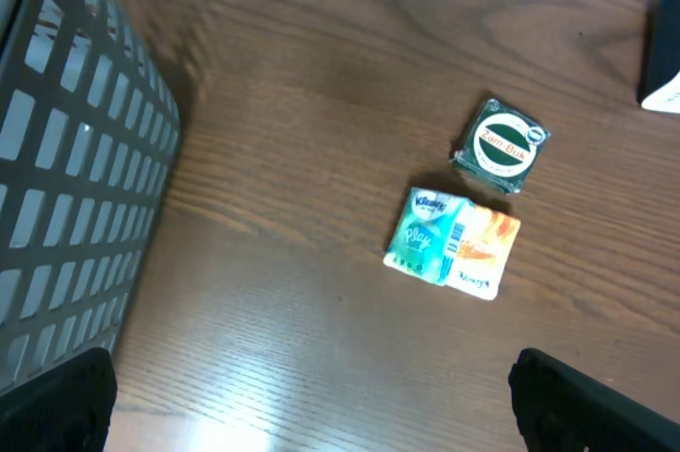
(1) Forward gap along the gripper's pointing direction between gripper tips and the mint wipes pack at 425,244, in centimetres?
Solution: The approach depth from the fingertips to the mint wipes pack at 425,244 is about 22.9 cm.
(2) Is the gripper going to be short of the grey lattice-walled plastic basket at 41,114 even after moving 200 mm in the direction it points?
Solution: nope
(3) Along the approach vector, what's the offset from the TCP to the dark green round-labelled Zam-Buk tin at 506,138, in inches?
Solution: Measured along the approach axis, the fingertips are short of the dark green round-labelled Zam-Buk tin at 506,138 by 11.3 in.
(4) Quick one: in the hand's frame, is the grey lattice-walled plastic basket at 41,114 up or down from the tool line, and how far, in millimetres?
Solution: The gripper's vertical error to the grey lattice-walled plastic basket at 41,114, expressed in its own frame, is 40 mm up.
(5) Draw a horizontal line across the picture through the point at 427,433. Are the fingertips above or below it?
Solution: In the picture, the fingertips are above the point at 427,433.
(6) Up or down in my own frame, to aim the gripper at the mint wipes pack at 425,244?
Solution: In the end effector's frame, pointing straight at the mint wipes pack at 425,244 requires the gripper to move down.
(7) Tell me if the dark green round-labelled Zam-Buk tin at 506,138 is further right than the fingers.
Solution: yep
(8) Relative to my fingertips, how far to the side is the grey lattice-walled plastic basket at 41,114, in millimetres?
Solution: With respect to the gripper tips, the lateral displacement of the grey lattice-walled plastic basket at 41,114 is 111 mm left.
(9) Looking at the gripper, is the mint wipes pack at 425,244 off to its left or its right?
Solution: Compared with the jaws, the mint wipes pack at 425,244 is off to the right.
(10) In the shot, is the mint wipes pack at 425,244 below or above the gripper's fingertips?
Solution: The mint wipes pack at 425,244 appears above the gripper's fingertips in the shot.
